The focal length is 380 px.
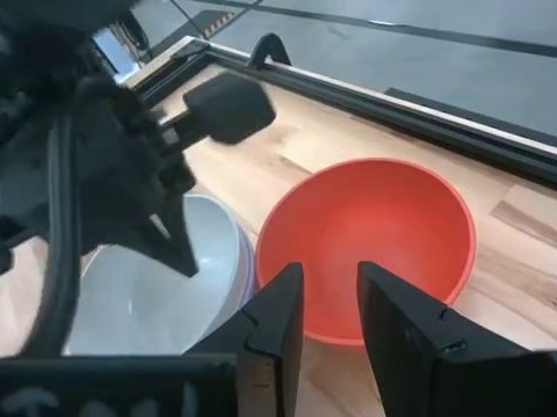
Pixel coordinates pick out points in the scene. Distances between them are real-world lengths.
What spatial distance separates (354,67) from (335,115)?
171.5 cm

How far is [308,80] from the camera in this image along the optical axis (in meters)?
0.510

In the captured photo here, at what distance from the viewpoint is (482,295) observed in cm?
27.0

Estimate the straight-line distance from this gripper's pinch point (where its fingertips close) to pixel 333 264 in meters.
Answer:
0.214

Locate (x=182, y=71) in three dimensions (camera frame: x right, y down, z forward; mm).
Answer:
(-167, -241, 665)

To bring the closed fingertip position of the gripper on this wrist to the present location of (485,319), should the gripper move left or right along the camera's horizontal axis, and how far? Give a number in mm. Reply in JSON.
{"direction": "right", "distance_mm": 132}

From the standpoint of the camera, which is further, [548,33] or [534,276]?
[548,33]

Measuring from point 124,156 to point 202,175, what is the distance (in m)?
0.342

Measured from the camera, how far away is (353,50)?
2124 mm

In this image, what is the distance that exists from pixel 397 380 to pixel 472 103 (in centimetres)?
174.1

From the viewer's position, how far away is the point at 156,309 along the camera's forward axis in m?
0.342

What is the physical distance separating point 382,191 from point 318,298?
10.1cm

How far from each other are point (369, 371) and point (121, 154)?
22.3 cm

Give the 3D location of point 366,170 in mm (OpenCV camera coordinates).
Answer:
(71, -30, 302)

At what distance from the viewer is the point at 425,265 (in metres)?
0.280

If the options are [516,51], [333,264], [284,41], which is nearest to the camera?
[333,264]

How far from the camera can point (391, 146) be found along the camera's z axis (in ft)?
1.294

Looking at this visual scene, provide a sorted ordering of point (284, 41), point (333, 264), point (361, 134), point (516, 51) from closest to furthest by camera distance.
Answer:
point (333, 264) → point (361, 134) → point (516, 51) → point (284, 41)

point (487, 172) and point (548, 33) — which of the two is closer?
point (487, 172)

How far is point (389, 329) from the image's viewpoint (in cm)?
7.9

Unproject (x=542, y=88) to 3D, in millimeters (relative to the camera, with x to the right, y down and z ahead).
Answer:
(1067, -486, 1467)

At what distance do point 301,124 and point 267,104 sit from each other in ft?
0.917

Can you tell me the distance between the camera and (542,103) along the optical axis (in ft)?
4.654

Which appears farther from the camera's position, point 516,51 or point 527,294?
point 516,51

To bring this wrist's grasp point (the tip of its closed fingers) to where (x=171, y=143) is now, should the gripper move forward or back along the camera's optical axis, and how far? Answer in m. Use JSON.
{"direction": "forward", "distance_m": 0.100}

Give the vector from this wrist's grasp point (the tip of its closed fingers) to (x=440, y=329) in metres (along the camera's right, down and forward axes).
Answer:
(0.013, 0.002, -0.044)

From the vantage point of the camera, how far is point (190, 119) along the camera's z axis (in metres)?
0.205
